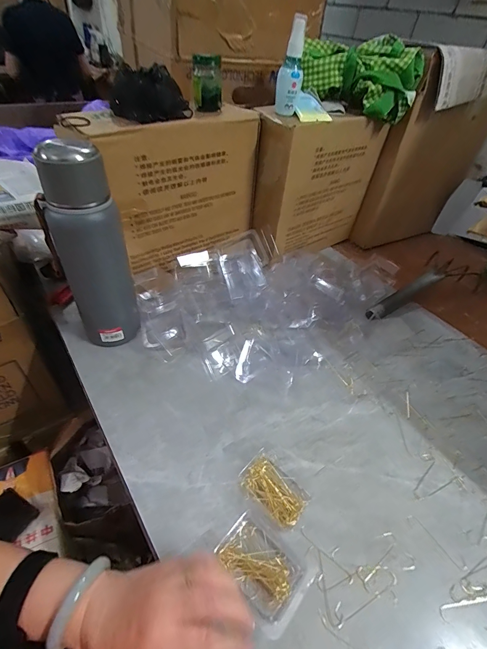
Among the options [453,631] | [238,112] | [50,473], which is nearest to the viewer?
[453,631]

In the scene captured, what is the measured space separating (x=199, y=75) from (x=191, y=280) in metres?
0.308

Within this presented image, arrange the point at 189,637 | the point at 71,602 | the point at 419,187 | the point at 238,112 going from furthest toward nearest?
the point at 419,187 → the point at 238,112 → the point at 71,602 → the point at 189,637

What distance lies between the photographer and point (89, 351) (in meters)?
0.497

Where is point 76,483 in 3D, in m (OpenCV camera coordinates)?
(-0.307, 0.292, 0.595)

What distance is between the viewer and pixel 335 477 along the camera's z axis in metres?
0.390

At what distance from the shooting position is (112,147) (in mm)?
404

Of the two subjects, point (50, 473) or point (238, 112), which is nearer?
point (238, 112)

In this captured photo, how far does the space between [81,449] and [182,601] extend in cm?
54.3

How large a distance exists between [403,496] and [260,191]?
531 millimetres

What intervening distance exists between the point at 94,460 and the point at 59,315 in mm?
336

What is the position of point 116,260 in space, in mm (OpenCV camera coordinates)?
(-172, -87, 438)

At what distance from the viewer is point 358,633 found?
0.961 feet

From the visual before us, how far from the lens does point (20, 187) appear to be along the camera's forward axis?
546mm

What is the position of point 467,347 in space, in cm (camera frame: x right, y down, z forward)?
(39.9, 4.1, 57.6)

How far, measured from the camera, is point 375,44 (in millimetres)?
569

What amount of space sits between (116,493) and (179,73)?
2.827ft

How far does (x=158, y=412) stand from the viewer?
0.430 meters

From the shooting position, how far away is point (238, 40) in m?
0.615

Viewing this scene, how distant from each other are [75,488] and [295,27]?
0.835m

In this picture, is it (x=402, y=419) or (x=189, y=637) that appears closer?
(x=189, y=637)

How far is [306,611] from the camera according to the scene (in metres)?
0.300

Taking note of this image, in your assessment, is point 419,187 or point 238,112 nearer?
point 238,112
